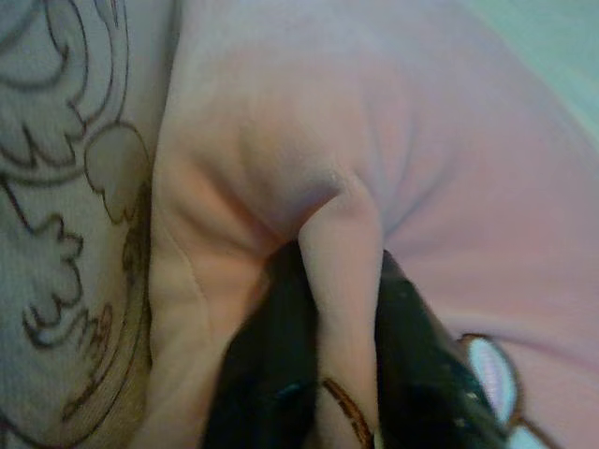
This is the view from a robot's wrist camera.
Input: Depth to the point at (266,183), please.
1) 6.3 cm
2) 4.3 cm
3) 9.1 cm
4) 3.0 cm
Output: 3
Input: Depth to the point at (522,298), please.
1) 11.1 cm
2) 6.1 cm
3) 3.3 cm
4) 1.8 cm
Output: 1
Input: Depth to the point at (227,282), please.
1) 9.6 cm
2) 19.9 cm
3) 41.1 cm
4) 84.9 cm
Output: 1
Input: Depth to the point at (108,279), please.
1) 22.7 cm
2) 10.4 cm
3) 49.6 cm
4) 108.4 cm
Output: 2
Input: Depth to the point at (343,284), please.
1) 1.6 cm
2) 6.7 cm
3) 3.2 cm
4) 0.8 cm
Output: 2
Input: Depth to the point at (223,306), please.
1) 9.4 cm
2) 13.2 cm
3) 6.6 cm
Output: 1
